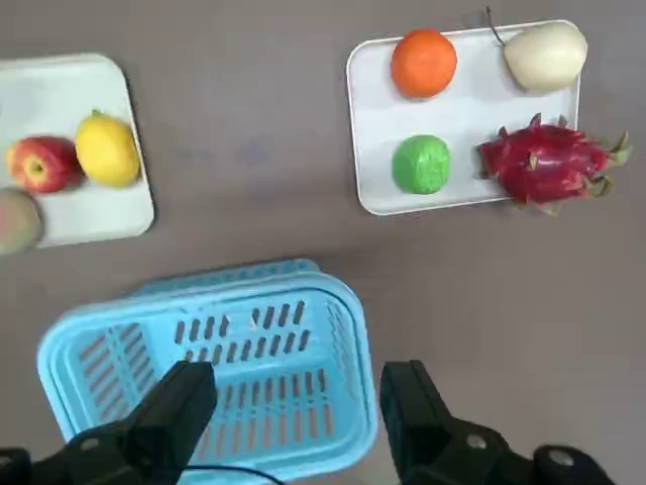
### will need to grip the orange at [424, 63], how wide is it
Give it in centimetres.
about 7.4 centimetres

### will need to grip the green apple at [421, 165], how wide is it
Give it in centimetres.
about 7.6 centimetres

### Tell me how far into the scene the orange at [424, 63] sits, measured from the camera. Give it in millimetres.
about 426 millimetres

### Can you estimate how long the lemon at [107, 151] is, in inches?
about 3.5 inches

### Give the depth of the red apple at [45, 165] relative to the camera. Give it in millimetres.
about 435 millimetres

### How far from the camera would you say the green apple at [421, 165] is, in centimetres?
about 46.0 centimetres

